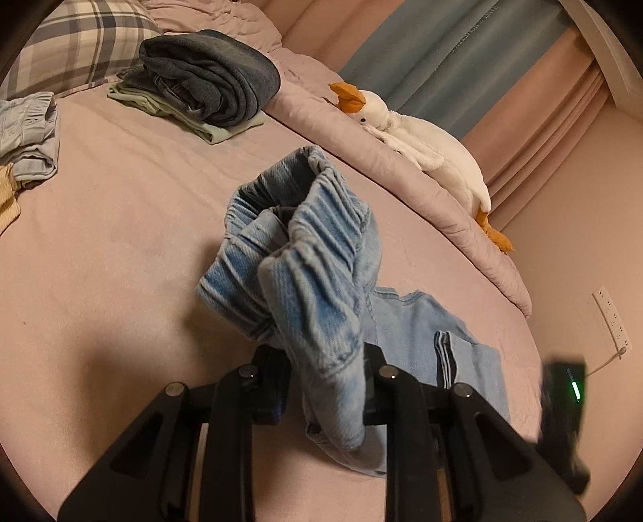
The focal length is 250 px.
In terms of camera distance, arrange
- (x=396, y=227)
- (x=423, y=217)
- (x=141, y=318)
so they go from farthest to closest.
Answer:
(x=423, y=217) → (x=396, y=227) → (x=141, y=318)

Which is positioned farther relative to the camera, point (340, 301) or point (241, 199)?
point (241, 199)

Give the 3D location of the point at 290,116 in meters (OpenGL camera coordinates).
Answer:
(-0.059, 0.280, -0.411)

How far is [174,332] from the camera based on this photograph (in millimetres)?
128

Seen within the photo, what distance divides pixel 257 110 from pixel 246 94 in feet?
0.122

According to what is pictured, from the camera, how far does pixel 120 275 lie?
0.123m

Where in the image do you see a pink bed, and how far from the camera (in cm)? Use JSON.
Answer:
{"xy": [121, 241], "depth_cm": 13.3}

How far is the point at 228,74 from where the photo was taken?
0.731 feet

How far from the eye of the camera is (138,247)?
140mm

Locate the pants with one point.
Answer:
[422,333]

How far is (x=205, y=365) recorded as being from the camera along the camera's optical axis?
0.128 metres

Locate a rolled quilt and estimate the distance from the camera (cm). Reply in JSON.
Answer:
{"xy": [382, 161], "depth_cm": 46.6}

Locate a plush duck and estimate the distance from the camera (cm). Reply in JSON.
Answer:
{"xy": [422, 141], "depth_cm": 60.4}

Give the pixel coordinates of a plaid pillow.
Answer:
(80, 40)

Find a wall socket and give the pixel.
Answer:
(611, 317)

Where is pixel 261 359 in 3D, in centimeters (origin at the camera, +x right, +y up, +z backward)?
(-2.3, -3.6, -8.6)

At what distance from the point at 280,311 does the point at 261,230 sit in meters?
0.042

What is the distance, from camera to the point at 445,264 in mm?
457

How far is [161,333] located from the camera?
0.400 ft

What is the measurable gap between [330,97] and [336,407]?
69.0cm

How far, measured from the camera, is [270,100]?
39.6 centimetres

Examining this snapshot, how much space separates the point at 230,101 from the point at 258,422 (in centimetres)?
32.0

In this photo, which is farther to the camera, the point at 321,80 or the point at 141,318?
the point at 321,80
